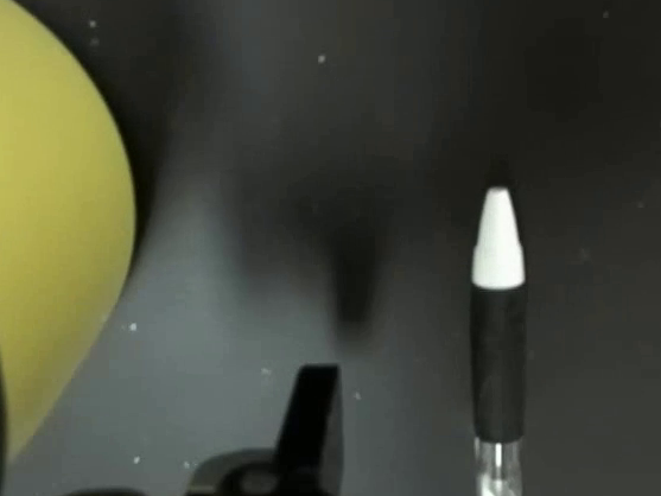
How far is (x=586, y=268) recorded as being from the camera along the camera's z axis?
0.593 feet

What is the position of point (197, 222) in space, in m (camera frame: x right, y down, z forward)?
(-0.026, -0.005, 0.180)

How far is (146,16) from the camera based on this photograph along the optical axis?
0.551 feet

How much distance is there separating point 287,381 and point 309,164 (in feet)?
0.158

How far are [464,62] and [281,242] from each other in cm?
5.1

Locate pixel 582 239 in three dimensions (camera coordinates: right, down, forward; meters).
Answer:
(0.053, -0.002, 0.179)

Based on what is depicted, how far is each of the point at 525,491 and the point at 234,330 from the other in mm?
78

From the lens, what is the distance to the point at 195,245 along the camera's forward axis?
0.594 ft

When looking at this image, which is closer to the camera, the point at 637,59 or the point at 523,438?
the point at 637,59

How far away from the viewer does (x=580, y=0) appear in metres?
0.165

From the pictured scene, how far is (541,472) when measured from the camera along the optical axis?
197 mm

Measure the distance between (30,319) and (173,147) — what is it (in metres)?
0.072

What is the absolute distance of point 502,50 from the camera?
16.8 cm

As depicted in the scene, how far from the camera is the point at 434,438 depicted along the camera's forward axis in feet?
0.636

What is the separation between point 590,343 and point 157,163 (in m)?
0.099

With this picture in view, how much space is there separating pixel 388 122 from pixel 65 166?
0.212 ft

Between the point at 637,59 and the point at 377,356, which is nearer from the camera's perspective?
the point at 637,59

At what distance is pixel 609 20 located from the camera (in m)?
0.166

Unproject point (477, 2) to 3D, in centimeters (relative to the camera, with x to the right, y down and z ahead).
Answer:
(2.8, -4.6, 16.5)

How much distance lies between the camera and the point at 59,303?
0.123 metres

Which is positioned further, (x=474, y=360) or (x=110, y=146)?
(x=474, y=360)
